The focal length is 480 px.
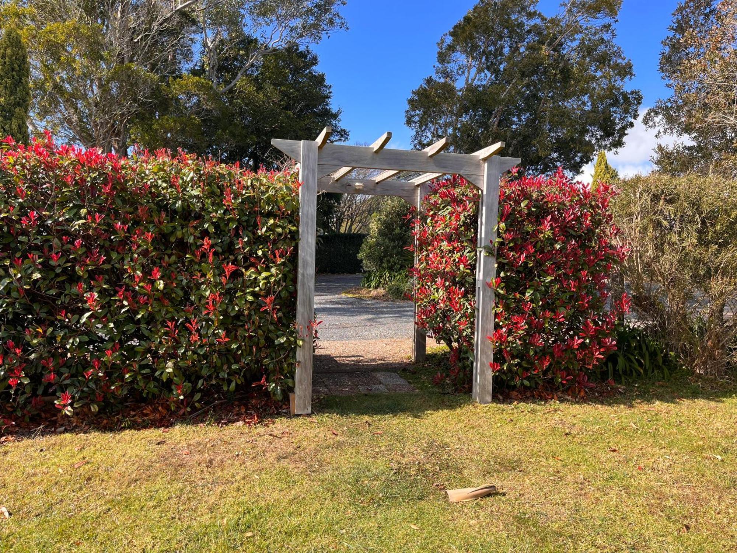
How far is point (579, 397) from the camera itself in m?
4.71

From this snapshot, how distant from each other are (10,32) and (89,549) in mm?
12453

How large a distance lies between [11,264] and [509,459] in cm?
383

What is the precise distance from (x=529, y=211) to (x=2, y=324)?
4477mm

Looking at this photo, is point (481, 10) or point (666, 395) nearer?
point (666, 395)

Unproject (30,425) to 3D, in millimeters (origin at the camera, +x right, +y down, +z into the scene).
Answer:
(-2616, 1153, 3740)

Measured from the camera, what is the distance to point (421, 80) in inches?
832

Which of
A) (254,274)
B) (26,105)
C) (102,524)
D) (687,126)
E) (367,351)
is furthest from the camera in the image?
(687,126)

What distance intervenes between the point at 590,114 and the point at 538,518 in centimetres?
2006

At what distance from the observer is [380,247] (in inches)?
587

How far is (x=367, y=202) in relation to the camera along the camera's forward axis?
93.1 ft

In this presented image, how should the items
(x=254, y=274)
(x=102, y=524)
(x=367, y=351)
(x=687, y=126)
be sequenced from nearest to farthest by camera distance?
(x=102, y=524)
(x=254, y=274)
(x=367, y=351)
(x=687, y=126)

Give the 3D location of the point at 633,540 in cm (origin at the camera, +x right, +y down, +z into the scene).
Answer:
(135, 134, 246)

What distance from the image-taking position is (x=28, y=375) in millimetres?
3791

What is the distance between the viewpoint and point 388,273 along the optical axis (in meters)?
14.9

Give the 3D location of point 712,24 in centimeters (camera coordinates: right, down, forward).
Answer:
(1137, -835, 1600)

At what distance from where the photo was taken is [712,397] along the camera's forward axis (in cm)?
485

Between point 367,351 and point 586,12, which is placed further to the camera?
point 586,12

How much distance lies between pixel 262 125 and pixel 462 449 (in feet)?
56.6

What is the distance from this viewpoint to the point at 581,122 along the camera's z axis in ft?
63.4

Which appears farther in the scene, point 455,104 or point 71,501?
point 455,104

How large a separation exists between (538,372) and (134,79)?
14297 mm

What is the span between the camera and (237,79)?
1855 cm
